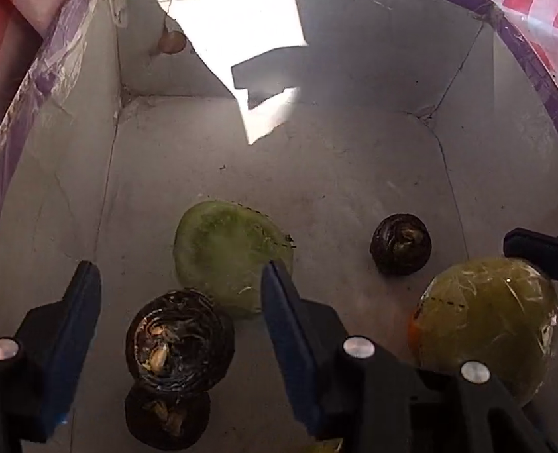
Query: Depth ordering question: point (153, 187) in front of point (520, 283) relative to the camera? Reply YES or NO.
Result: NO
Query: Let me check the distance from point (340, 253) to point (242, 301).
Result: 0.080 m
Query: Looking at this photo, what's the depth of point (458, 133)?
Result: 0.275 m
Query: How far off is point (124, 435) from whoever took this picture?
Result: 0.176 m
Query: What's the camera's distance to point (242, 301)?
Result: 0.189 m
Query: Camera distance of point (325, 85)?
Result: 0.279 m
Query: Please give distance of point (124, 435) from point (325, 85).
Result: 0.253 m
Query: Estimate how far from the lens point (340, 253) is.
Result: 0.246 m
